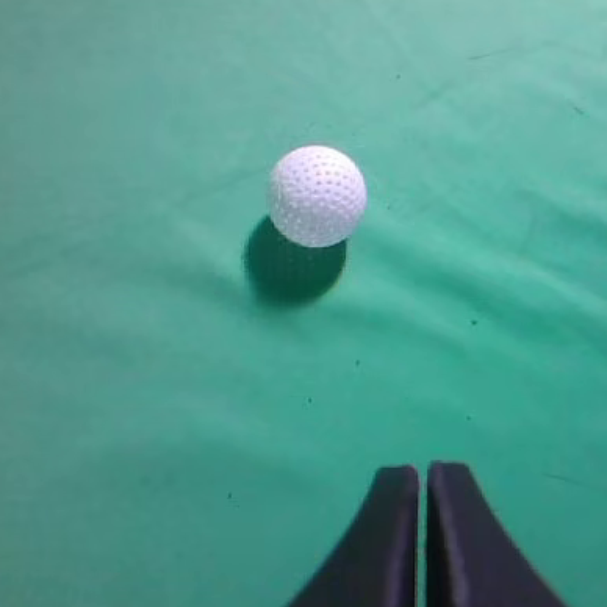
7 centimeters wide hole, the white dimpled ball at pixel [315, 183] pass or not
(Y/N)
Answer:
Y
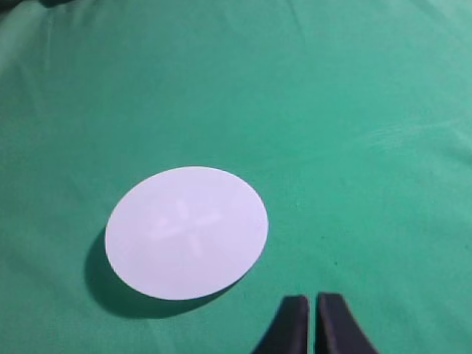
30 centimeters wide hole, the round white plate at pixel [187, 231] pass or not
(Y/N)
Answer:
Y
